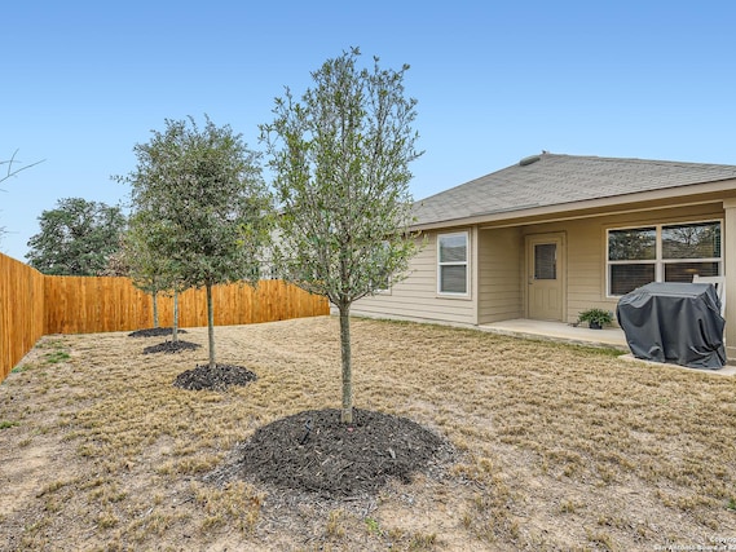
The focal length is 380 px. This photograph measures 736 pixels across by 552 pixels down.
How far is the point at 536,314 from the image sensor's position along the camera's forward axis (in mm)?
9240

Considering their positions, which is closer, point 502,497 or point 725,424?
point 502,497

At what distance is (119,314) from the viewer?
35.2 ft

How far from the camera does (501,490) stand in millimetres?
2459

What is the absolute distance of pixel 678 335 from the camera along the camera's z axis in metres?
5.68

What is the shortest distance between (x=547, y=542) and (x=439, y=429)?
4.87ft

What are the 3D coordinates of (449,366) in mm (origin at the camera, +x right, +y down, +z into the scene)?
(1215, 1363, 5803)

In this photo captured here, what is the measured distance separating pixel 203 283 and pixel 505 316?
266 inches

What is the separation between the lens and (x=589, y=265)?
8.35 metres

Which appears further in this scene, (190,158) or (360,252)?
(190,158)

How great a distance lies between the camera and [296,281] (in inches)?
117

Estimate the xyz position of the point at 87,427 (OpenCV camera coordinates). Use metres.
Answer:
(-2.66, 1.43, 3.48)

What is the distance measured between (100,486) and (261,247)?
210 cm

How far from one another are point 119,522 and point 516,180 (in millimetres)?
10405

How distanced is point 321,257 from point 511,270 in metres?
7.38

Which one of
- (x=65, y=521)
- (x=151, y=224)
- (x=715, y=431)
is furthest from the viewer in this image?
(x=151, y=224)

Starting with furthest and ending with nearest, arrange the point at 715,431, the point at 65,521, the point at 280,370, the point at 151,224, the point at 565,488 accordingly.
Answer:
the point at 280,370 > the point at 151,224 > the point at 715,431 > the point at 565,488 > the point at 65,521

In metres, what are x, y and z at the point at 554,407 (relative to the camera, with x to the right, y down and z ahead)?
(1.92, 1.37, 4.05)

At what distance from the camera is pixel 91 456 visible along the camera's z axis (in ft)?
9.43

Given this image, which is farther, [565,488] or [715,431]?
[715,431]

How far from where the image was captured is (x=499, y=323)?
340 inches

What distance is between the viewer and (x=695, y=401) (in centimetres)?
421

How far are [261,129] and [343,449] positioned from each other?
2.46 meters
